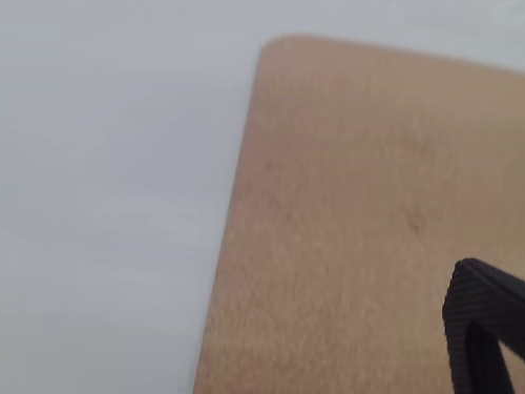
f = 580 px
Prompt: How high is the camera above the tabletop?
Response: 30 cm.

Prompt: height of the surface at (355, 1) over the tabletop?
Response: 0 cm.

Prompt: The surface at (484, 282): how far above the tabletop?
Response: 23 cm.

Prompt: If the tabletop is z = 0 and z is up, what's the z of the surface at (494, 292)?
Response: 23 cm.

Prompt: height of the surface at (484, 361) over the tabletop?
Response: 22 cm.

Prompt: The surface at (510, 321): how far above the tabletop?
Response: 23 cm.

